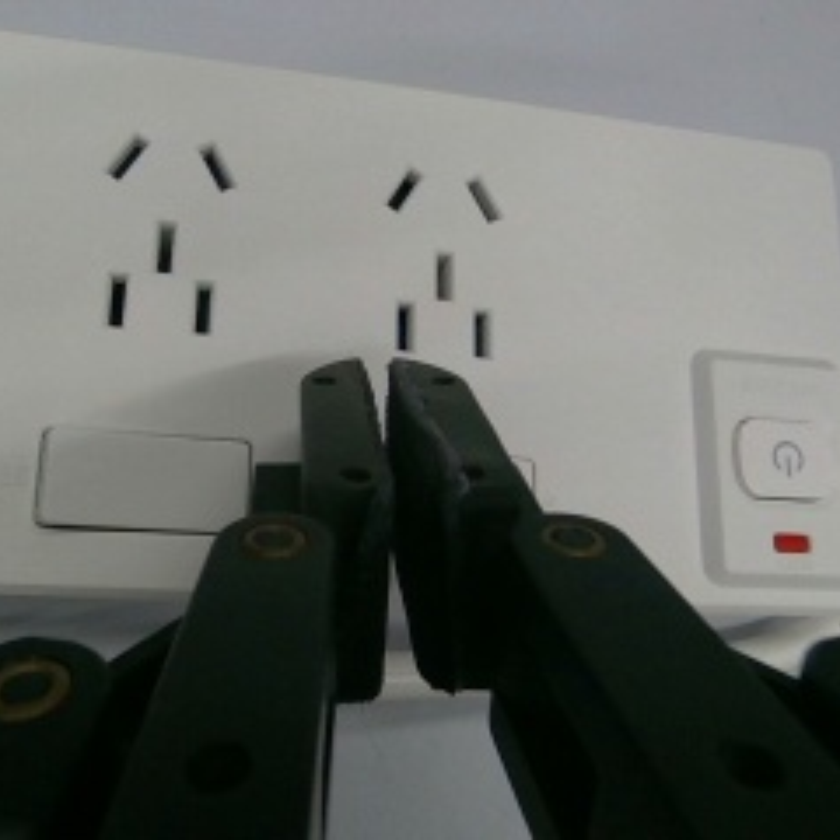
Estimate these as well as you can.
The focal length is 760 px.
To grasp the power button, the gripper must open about 1.3 centimeters.
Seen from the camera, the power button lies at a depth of 12.4 centimeters.
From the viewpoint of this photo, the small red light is 12.2 centimeters away.
